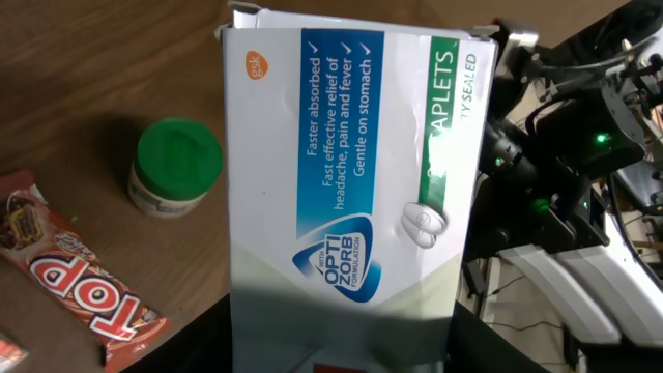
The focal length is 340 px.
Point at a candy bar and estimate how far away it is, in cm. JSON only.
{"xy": [42, 247], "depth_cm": 25.0}
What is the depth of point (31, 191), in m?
0.263
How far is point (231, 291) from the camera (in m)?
0.075
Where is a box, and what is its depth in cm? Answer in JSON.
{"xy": [357, 103], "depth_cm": 6.6}
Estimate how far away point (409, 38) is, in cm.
6.4
